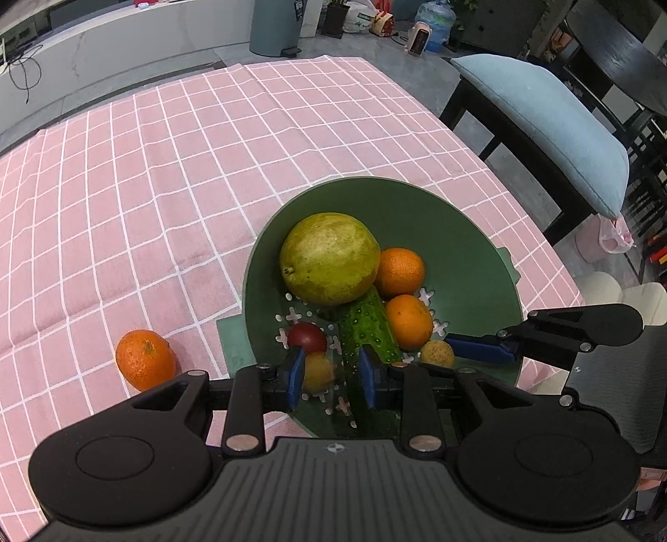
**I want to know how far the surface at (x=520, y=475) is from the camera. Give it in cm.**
about 4.4 cm

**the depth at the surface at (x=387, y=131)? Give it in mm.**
about 391 mm

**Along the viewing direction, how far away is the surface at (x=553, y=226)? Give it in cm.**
about 52.6 cm

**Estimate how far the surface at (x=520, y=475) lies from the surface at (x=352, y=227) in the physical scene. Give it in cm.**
about 16.6 cm

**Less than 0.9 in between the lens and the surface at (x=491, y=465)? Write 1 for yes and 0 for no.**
0

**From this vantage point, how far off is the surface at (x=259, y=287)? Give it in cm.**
about 18.3 cm

